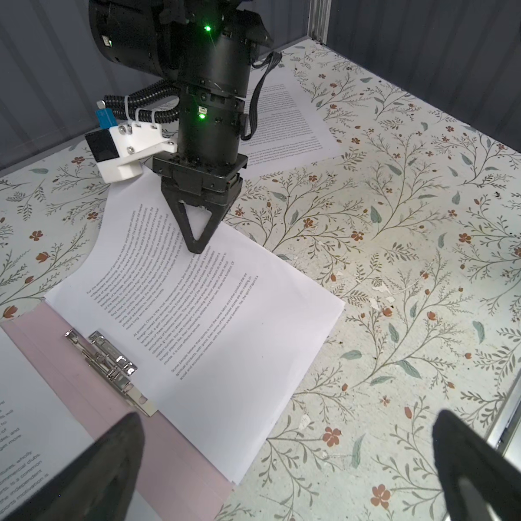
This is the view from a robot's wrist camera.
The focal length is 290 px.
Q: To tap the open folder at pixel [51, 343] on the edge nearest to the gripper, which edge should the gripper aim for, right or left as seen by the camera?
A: Right
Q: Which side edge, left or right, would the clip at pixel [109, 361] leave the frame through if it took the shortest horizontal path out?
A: Left
